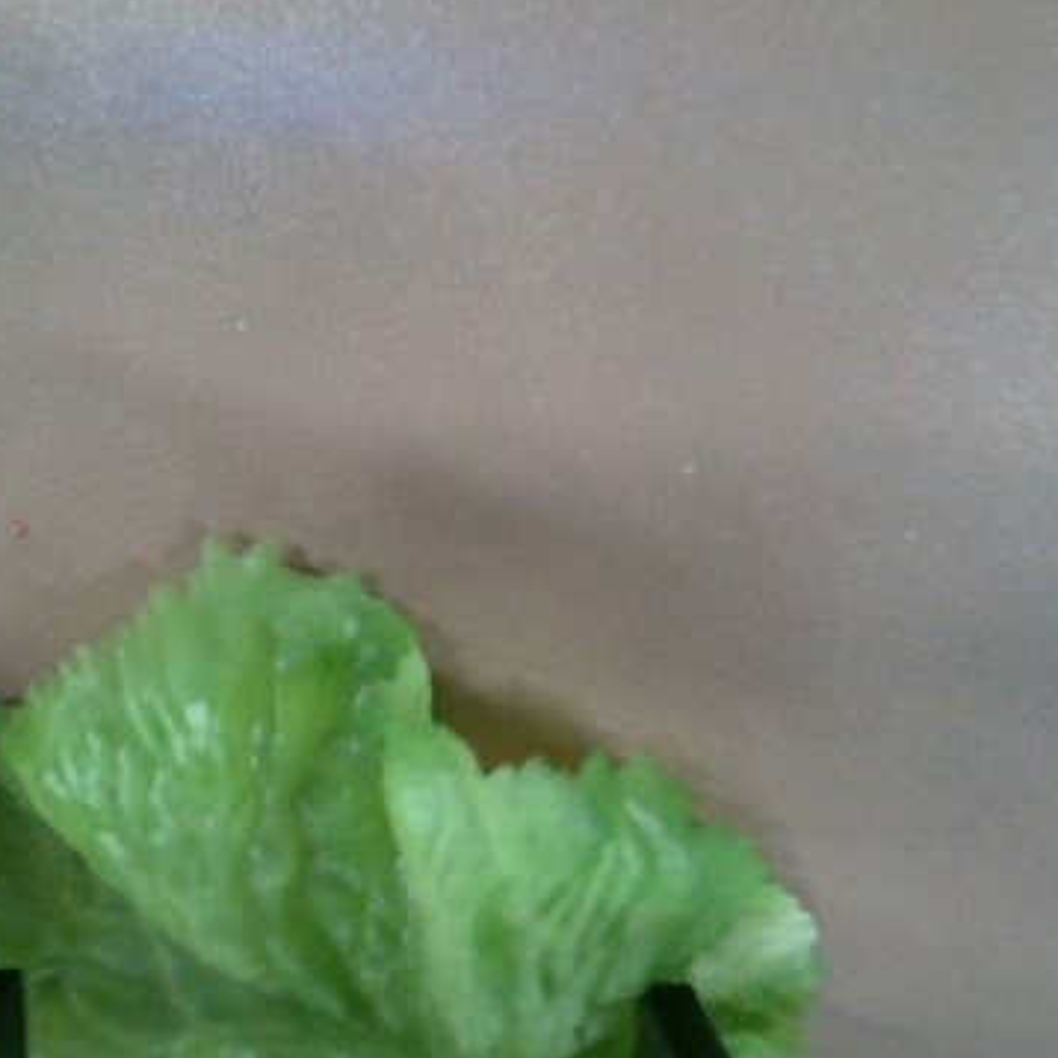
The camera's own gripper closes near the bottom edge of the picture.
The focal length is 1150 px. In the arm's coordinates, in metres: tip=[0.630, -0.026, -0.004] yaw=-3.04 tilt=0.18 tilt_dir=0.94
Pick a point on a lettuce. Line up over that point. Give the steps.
Lettuce: pixel (350, 976)
Where the gripper would land: (340, 1012)
Offset right in the picture: about 0.006 m
Offset up in the picture: about 0.020 m
Picture right, in the arm's axes = (cos(yaw), sin(yaw)) = (cos(-3.04), sin(-3.04)) = (-0.995, -0.101)
Picture up, in the arm's axes = (-sin(yaw), cos(yaw)) = (0.101, -0.995)
Move = offset right * picture right + offset up * picture up = 0.006 * (-0.995, -0.101) + 0.020 * (0.101, -0.995) = (-0.004, -0.021) m
Goal = tip + move = (0.630, -0.026) + (-0.004, -0.021) = (0.626, -0.047) m
Distance to move = sqrt((-0.004)^2 + (-0.021)^2) = 0.021 m
Lined up already (within 0.02 m)? 0.021 >= 0.02, so no
